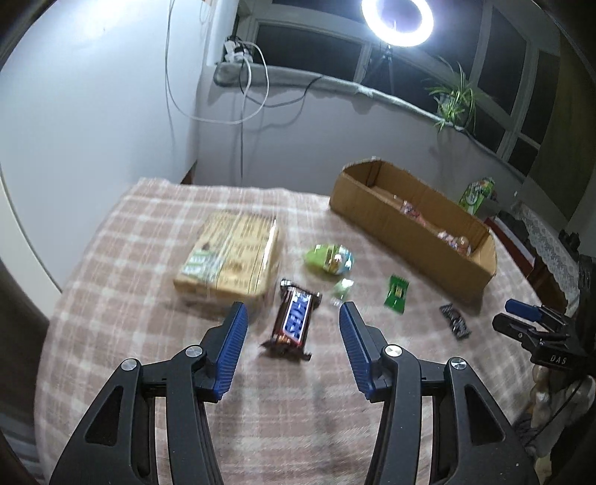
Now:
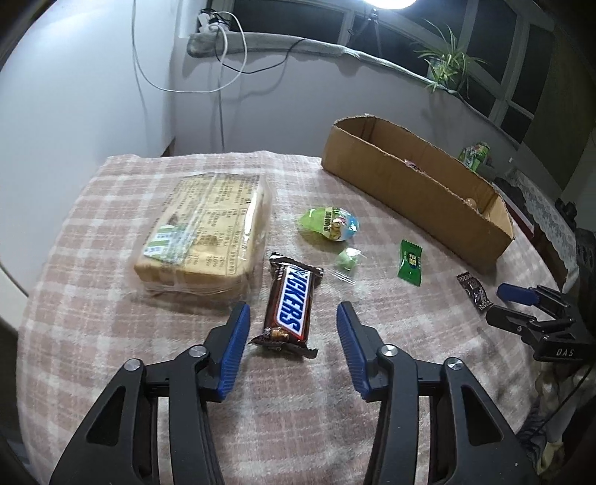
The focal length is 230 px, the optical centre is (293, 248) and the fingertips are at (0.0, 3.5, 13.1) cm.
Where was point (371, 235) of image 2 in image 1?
[365, 270]
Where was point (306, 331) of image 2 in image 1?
[304, 340]
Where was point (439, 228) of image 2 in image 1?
[428, 265]
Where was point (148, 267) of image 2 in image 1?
[186, 283]
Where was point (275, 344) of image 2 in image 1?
[280, 347]
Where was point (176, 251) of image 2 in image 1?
[210, 272]
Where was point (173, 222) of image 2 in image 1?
[206, 248]
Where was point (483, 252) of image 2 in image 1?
[466, 287]
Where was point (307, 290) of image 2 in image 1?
[307, 310]
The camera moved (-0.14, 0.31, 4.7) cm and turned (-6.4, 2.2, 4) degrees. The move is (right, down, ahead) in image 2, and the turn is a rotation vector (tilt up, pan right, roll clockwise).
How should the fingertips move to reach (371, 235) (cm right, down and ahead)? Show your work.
Match in image 1: (365, 270)
Lens distortion: small
Without the rotation = (365, 270) rotated by (6.4, -2.2, -4) degrees = (356, 239)
Disparity in x = 356 - 371 = -15 px
Pixels from centre = 356 - 293 = 63 px
Depth = (focal length · move right - pixels from centre · move ahead) / disparity = (230 · (-0.14) - 63 · 4.7) / (-15) = (-32.2 - 296.1) / (-15) = -328.3 / (-15) = 21.9 cm
Right of the camera ≈ 7.7 cm
Down from the camera ≈ -1.2 cm
From the fingertips = (right, down, depth) - fingertips = (7.7, -1.2, 21.9) - (0.0, 3.5, 13.1) = (7.7, -4.7, 8.8) cm
Between the fingers? no
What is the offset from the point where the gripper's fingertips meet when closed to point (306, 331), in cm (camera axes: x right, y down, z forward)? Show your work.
Match in image 1: (304, 340)
Lens distortion: too large to triangulate
Estimated depth ≈ 12.7 cm
Right of the camera ≈ 0.8 cm
Down from the camera ≈ 4.8 cm
From the fingertips = (right, down, depth) - fingertips = (0.8, 4.8, 12.7) - (0.0, 3.5, 13.1) = (0.8, 1.3, -0.4) cm
Between the fingers? maybe
